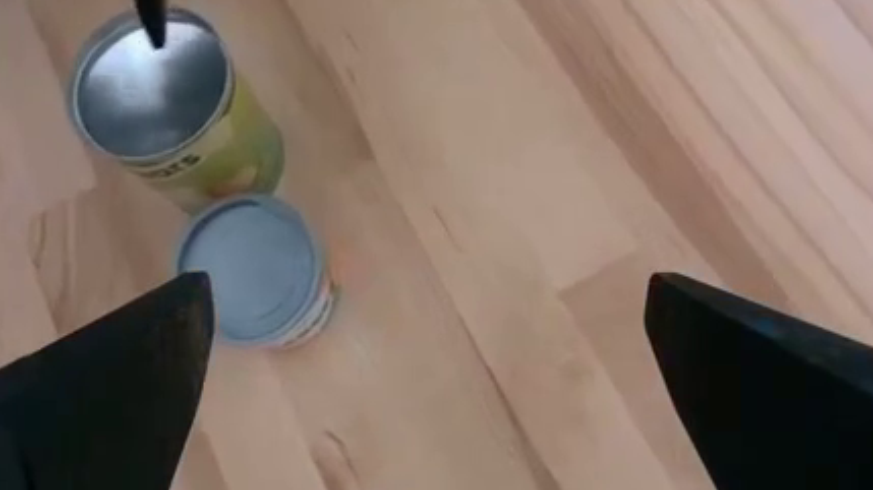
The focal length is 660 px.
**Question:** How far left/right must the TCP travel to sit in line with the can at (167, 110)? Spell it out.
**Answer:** left by four inches

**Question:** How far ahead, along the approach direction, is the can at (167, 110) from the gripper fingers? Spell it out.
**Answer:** six inches

